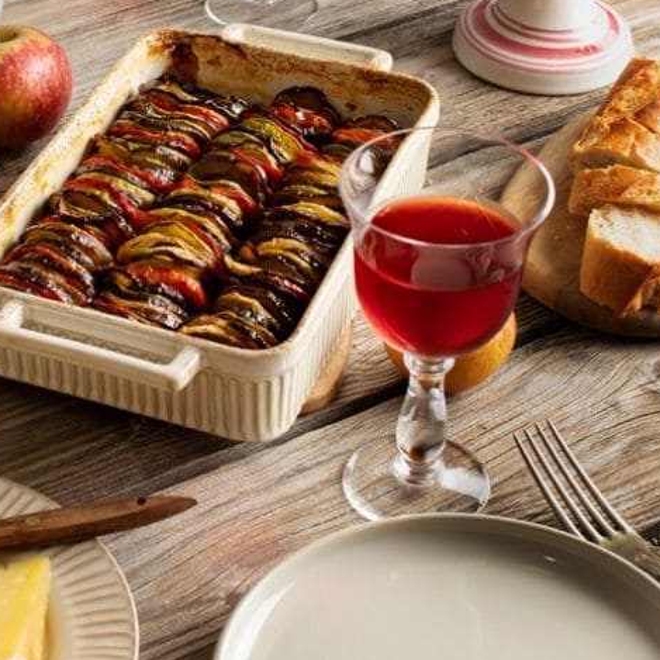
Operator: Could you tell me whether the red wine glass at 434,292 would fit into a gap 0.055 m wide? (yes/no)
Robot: No.
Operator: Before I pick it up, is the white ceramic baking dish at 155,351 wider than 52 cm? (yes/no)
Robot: No.
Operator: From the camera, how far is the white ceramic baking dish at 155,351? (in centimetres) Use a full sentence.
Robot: From the lens, the white ceramic baking dish at 155,351 is about 111 cm away.
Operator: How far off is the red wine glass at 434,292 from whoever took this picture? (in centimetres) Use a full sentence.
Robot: Looking through the camera, the red wine glass at 434,292 is about 105 cm away.
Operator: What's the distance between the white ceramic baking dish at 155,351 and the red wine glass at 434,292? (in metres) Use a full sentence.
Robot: Measured in 3D, the distance from the white ceramic baking dish at 155,351 to the red wine glass at 434,292 is 0.14 m.
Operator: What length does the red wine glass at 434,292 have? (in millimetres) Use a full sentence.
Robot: End to end, the red wine glass at 434,292 spans about 170 mm.
